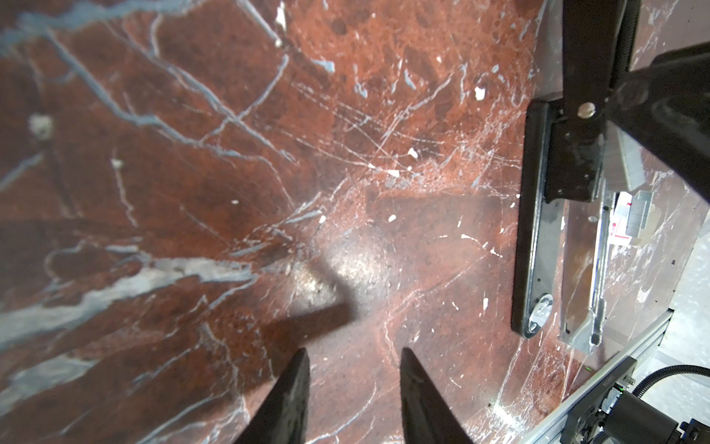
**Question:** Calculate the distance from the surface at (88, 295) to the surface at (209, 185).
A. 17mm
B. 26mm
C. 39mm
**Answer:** C. 39mm

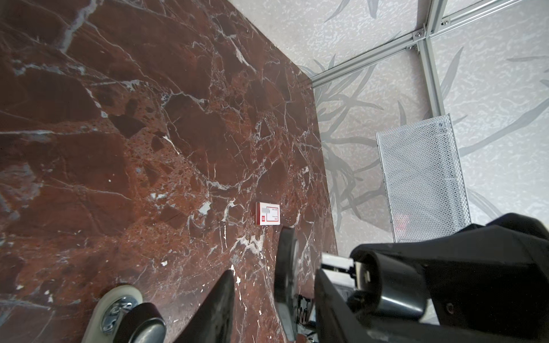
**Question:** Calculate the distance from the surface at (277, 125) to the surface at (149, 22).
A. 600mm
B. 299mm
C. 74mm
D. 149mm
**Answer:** B. 299mm

